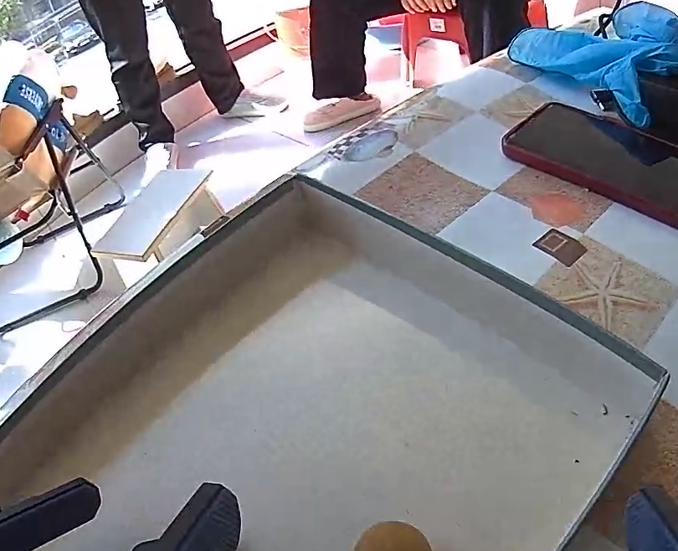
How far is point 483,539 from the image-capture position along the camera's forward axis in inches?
6.19

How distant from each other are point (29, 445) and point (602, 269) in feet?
0.97

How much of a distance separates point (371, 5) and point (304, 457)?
131.2 cm

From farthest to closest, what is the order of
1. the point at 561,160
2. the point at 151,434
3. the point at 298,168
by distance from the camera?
the point at 298,168 > the point at 561,160 > the point at 151,434

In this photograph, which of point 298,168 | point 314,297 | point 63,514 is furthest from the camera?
point 298,168

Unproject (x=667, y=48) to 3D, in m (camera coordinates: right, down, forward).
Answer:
(0.216, -0.168, 0.282)

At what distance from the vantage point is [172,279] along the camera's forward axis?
9.59 inches

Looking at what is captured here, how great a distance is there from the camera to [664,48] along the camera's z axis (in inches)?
11.12

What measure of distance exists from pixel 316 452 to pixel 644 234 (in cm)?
20.3

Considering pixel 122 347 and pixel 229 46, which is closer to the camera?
pixel 122 347

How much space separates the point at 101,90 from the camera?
1680mm

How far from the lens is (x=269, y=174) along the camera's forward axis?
1395mm

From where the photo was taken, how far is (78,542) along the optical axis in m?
0.19

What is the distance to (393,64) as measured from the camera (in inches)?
66.35

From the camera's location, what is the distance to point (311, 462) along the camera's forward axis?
194 millimetres

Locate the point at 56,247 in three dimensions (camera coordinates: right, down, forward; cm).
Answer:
(-88.9, -11.3, 144.7)

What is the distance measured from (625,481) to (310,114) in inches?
57.61

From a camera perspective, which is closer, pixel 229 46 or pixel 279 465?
pixel 279 465

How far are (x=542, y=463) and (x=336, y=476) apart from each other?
3.11 inches

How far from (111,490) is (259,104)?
1609 millimetres

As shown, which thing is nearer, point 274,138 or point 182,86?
point 274,138

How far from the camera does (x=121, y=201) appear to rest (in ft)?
4.80

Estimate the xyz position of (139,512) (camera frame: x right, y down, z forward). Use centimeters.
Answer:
(-9.0, 9.6, 19.3)
